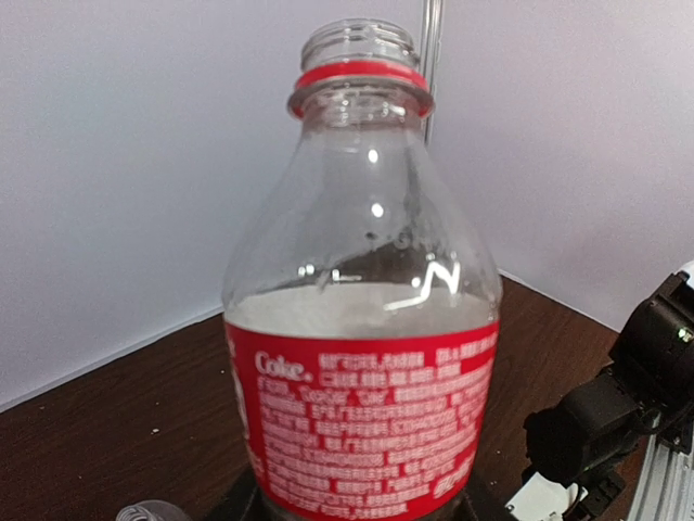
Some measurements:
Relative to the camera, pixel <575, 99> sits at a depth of 59 cm.
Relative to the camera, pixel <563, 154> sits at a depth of 65 cm.
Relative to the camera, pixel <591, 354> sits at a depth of 56 cm.
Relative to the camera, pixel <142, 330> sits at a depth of 55 cm.
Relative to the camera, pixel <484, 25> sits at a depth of 66 cm.
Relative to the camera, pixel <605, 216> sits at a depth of 62 cm.
